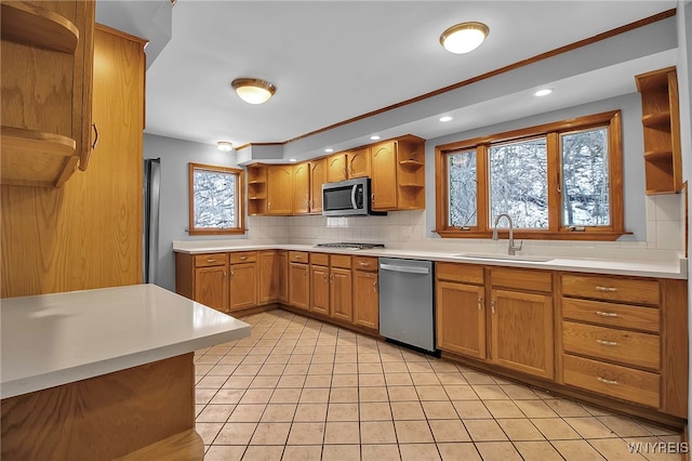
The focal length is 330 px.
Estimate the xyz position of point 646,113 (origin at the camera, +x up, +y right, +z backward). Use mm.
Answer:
(794, 2032, -2203)

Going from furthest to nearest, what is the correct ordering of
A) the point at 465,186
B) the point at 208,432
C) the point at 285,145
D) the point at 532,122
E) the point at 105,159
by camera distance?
the point at 285,145
the point at 465,186
the point at 532,122
the point at 208,432
the point at 105,159

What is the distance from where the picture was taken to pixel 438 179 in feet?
11.5

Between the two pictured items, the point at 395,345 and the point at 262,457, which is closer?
the point at 262,457

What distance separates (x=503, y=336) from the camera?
2441 millimetres

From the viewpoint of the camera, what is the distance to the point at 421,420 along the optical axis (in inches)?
76.8

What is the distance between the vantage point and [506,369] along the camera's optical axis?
8.15 feet

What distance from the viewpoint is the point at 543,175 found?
2.87 m

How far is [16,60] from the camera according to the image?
95 cm

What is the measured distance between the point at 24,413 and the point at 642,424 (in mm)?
2817

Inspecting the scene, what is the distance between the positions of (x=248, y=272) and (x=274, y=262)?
409mm

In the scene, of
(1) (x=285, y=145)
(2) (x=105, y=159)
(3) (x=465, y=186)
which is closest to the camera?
(2) (x=105, y=159)

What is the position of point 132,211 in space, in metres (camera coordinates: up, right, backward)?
(0.09, -1.06, -1.61)

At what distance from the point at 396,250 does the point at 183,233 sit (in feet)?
9.33

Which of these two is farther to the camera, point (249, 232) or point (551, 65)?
point (249, 232)

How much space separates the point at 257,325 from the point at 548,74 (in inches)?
145

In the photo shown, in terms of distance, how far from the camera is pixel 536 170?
9.55ft

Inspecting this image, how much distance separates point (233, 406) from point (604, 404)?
2368mm

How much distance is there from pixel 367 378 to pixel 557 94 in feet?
8.41

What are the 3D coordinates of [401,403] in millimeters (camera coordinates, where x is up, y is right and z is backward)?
(-1137, 367, -2145)

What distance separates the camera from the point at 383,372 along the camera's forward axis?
2600 millimetres

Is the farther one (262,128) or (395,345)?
(262,128)

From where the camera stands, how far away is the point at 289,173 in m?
4.88
